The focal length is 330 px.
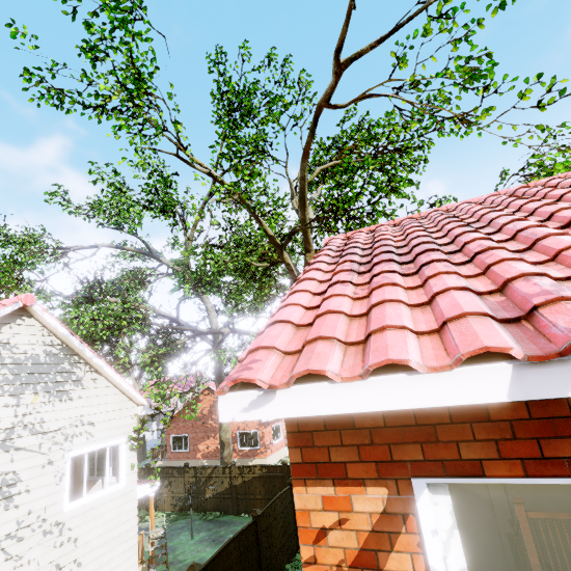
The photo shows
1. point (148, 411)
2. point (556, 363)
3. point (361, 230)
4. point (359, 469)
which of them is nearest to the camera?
point (556, 363)

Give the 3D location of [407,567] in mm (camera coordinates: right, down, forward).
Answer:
(900, 2092, 2537)

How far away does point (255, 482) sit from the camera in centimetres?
1792

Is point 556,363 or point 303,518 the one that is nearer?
point 556,363

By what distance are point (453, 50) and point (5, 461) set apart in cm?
1488

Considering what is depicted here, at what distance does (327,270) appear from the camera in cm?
527

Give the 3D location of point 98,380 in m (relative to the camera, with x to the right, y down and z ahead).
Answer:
(-5.86, 2.96, 10.14)

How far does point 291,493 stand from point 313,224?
11492 millimetres

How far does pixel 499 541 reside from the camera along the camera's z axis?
7.30m

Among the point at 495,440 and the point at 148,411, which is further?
the point at 148,411

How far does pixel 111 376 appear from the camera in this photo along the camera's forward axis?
33.8 feet

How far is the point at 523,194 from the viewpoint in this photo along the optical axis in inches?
247

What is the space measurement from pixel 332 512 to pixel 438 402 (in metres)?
1.44

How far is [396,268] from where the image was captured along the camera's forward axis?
13.5ft

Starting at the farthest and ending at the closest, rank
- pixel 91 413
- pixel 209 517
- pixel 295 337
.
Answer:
1. pixel 209 517
2. pixel 91 413
3. pixel 295 337

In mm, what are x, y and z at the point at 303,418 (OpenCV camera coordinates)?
(158, 1206, 3030)

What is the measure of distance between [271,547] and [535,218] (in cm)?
1298

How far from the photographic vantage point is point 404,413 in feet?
9.01

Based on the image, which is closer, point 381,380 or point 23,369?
point 381,380

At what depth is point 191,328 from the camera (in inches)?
535

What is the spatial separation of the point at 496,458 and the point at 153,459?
34535mm

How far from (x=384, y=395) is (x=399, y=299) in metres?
1.13

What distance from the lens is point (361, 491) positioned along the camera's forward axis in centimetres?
275
